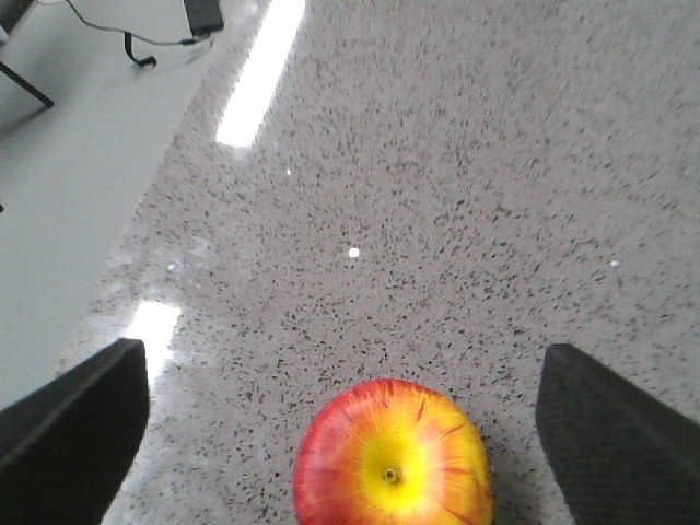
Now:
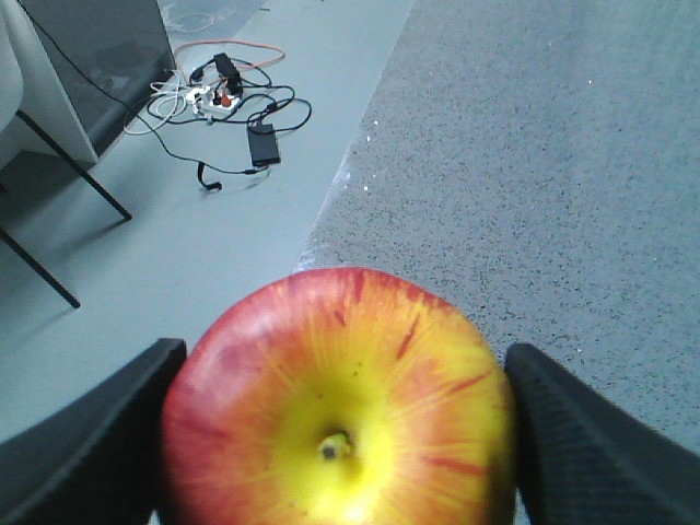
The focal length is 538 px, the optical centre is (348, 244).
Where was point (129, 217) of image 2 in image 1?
[50, 103]
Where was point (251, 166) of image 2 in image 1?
[189, 35]
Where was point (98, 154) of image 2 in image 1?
[8, 31]
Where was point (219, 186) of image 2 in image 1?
[153, 61]
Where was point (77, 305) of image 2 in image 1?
[2, 209]
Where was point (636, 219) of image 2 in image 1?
[690, 48]
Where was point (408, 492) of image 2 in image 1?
moved
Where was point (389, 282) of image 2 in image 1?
moved
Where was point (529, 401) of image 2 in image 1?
on the gripper
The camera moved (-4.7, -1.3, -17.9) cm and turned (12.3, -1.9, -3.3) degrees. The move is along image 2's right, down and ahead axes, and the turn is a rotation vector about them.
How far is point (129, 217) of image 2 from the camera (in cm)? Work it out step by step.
In image 1: (50, 103)
Lens distortion: small
With the camera's turn undone = (50, 103) rotated by (-12.3, 1.9, 3.3) degrees = (88, 208)
Disparity in x = 88 − 129 = -41 px
Pixels from centre = 88 − 348 = -260 px
Depth = (focal length × move right − pixels from centre × move ahead) / disparity = (538 × (-4.7) − (-260) × (-17.9)) / (-41) = (-2528.6 − 4654) / (-41) = -7182.6 / (-41) = 175.2 cm
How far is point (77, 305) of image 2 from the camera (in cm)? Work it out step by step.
In image 1: (2, 209)
Lens distortion: small
With the camera's turn undone = (2, 209) rotated by (-12.3, 1.9, 3.3) degrees = (24, 305)
Disparity in x = 24 − 77 = -53 px
Pixels from centre = 24 − 348 = -324 px
Depth = (focal length × move right − pixels from centre × move ahead) / disparity = (538 × (-4.7) − (-324) × (-17.9)) / (-53) = (-2528.6 − 5799.6) / (-53) = -8328.2 / (-53) = 157.1 cm
